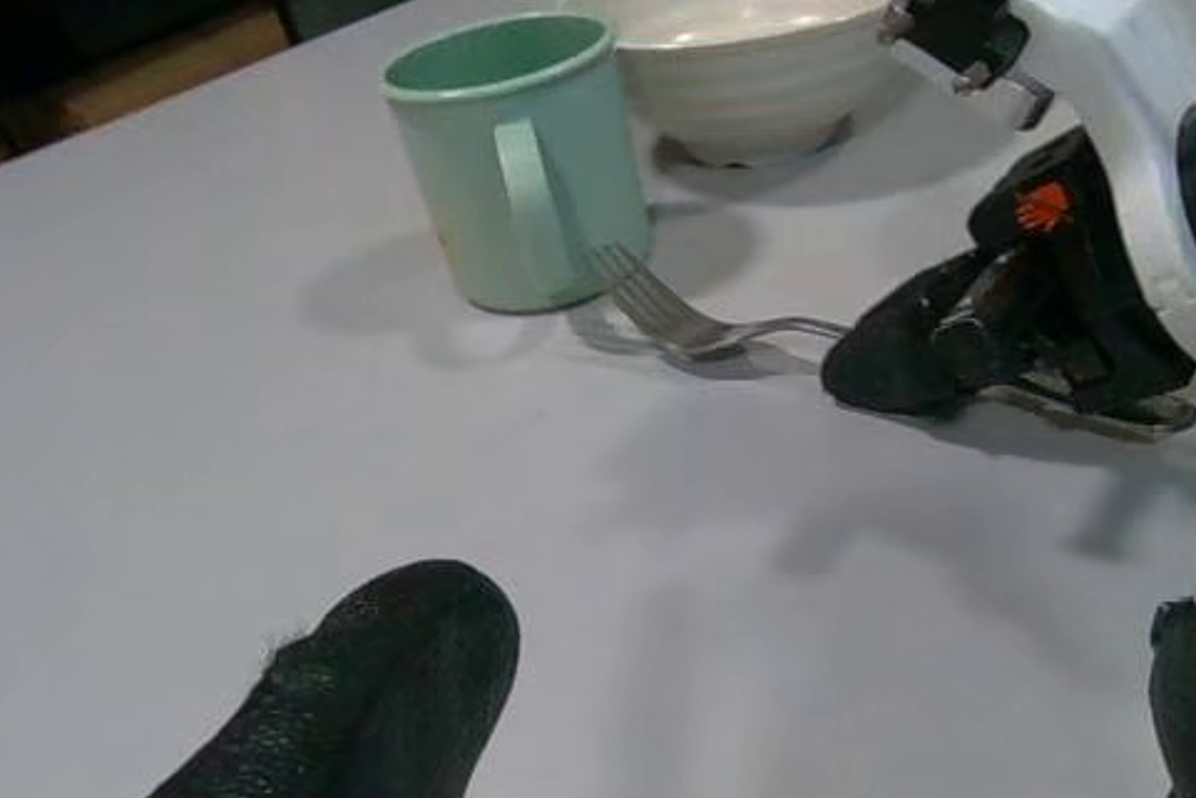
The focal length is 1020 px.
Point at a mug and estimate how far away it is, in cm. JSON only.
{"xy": [518, 160], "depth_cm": 31.1}
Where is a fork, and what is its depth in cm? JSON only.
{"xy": [687, 331], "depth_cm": 33.6}
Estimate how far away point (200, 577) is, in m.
0.283
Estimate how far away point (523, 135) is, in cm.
30.9
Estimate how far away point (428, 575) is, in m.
0.092
